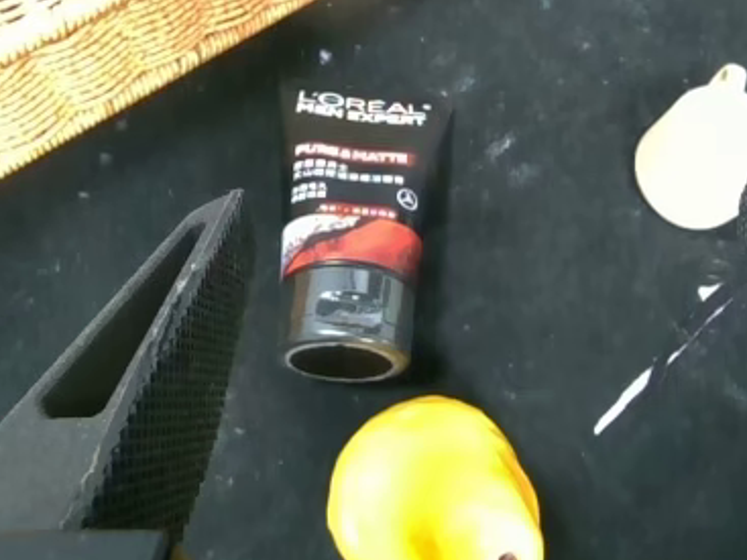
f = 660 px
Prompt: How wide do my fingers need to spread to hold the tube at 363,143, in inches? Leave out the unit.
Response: 2.0

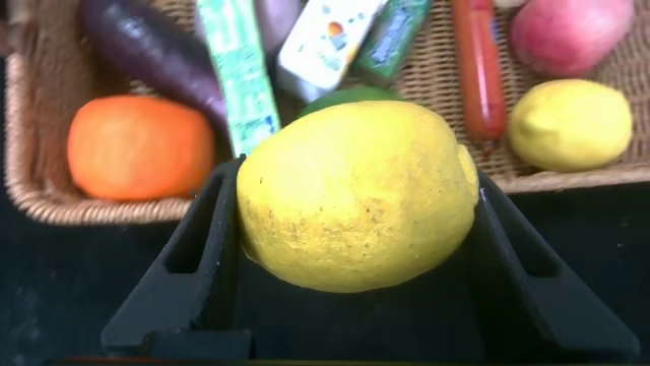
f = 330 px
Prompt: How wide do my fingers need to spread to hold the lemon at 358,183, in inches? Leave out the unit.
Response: 2.7

